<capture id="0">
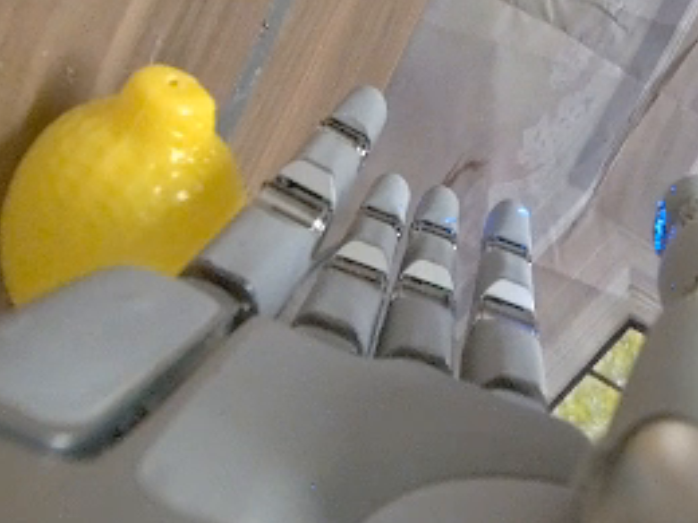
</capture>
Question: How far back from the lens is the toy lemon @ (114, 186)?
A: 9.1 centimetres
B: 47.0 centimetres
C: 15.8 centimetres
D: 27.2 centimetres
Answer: C

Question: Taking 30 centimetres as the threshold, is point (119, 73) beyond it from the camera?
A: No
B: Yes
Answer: A

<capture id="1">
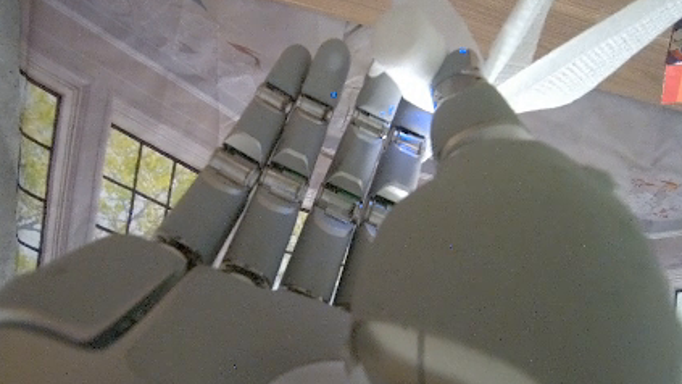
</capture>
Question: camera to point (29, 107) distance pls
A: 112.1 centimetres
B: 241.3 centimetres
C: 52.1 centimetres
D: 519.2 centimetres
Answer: C

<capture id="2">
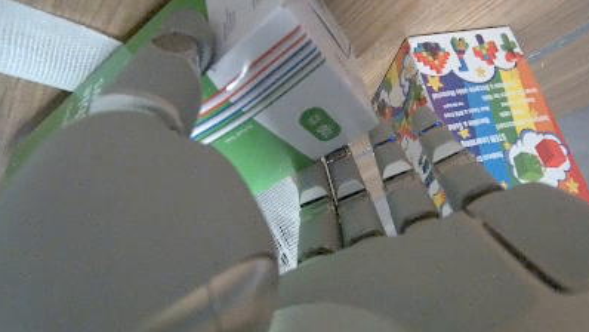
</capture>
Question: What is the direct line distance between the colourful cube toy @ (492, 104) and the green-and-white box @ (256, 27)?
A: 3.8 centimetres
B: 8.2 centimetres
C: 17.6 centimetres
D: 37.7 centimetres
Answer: C

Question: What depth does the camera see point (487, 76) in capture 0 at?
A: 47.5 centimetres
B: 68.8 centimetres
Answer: A

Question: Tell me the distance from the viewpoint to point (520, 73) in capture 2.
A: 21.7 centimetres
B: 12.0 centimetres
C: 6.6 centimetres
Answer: A

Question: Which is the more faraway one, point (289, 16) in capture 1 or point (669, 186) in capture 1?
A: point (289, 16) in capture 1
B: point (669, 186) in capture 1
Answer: B

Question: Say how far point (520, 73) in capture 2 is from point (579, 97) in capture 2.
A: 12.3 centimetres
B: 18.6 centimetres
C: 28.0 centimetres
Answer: C

